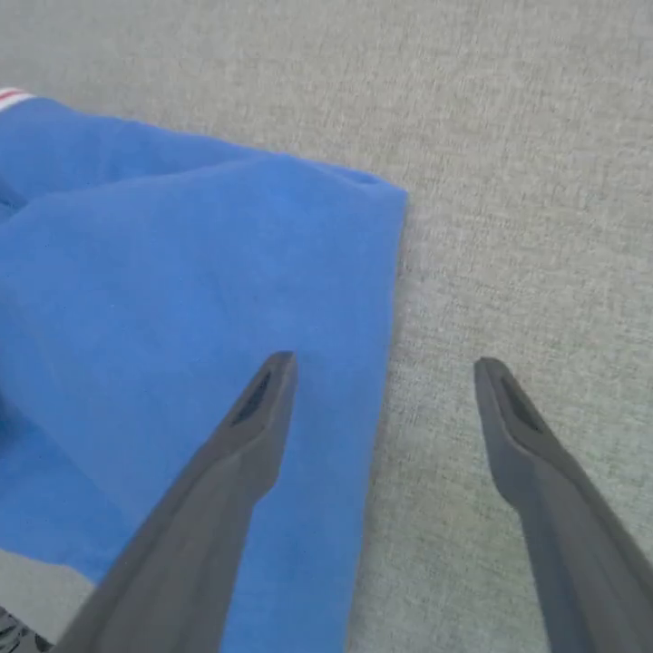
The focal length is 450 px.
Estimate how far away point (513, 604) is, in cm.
12.6
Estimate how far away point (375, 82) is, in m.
0.167
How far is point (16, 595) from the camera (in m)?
0.198
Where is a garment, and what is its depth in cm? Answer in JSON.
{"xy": [124, 255], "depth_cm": 14.4}
